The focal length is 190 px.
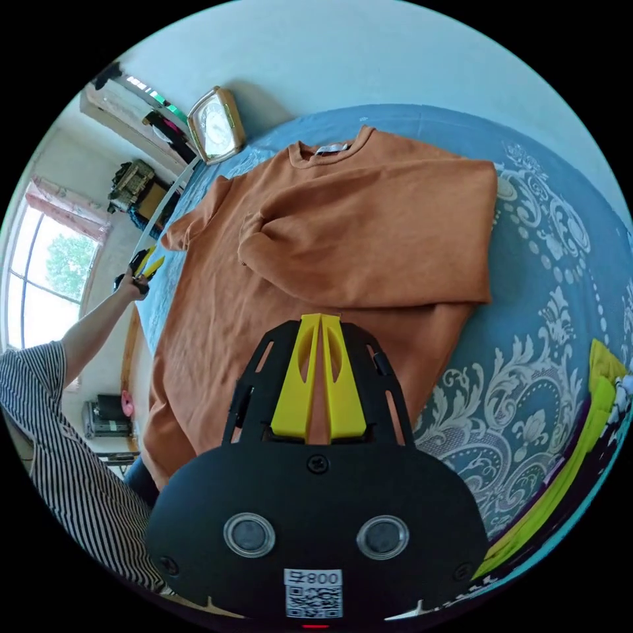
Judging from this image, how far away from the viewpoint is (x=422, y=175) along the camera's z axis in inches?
8.68

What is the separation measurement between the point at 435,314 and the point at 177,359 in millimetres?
580

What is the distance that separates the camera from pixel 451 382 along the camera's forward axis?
0.18 m

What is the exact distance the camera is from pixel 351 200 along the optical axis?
27.6 cm

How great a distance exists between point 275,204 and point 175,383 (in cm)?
49.7

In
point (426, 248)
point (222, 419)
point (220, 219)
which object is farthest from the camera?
point (220, 219)

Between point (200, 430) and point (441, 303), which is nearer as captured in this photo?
point (441, 303)

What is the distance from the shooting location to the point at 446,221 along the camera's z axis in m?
0.20

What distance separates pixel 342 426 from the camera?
0.199 ft

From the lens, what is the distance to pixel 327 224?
0.933 feet

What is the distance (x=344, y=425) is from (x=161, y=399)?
60.4cm

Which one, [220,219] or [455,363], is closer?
[455,363]

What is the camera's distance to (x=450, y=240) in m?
0.19

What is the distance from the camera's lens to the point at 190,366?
0.38 metres

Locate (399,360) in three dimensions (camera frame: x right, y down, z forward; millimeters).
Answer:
(95, 44, 204)

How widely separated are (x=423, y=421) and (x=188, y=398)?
470 mm

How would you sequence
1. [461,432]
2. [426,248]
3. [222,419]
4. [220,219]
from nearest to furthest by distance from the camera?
[461,432] < [426,248] < [222,419] < [220,219]

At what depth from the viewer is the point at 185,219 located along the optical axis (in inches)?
23.16

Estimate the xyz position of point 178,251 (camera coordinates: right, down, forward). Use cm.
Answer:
(-59.2, -29.8, 61.1)

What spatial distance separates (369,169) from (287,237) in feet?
0.64

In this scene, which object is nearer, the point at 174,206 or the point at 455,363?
the point at 455,363

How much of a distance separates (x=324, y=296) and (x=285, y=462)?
23.2 cm

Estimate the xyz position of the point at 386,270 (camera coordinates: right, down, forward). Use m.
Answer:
(0.089, -0.070, 0.231)
